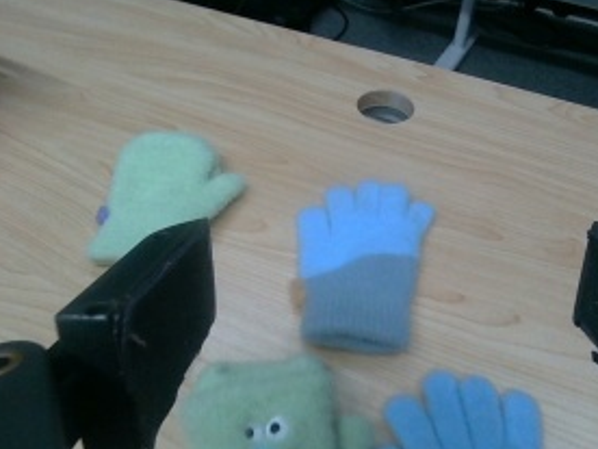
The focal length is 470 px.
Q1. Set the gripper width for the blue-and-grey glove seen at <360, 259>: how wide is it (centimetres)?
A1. Around 7 centimetres.

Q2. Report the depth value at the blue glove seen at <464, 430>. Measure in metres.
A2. Around 0.22 metres.

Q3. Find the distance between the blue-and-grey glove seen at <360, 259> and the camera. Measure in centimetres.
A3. Around 28 centimetres.

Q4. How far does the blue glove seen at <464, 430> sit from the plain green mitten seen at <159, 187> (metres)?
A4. Around 0.23 metres.

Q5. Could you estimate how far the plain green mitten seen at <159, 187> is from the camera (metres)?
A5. Around 0.30 metres.

